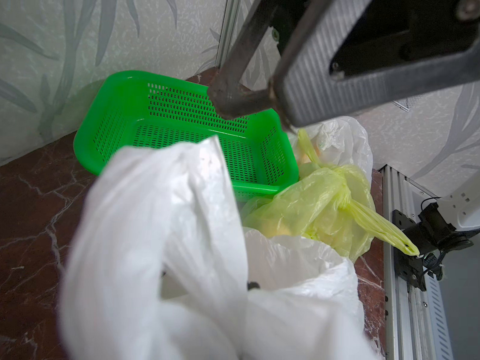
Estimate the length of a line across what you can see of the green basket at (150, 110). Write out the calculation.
Physical size ≈ 37.7 cm
Opposite edges: (85, 116), (293, 155)
Size in pixels = √((293 - 85)² + (155 - 116)²) = 212 px
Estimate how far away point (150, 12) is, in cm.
45.9
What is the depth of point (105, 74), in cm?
44.1
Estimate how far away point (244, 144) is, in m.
0.552
